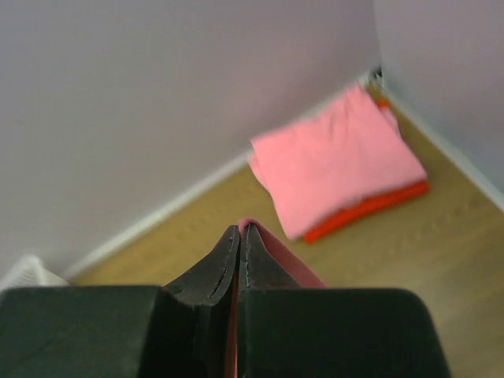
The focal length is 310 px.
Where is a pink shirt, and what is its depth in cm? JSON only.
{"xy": [335, 157], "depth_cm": 50.2}
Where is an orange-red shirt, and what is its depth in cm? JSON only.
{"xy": [371, 205], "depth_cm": 47.1}
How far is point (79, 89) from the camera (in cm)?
43.2
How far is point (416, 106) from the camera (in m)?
0.563
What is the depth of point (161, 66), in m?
0.450
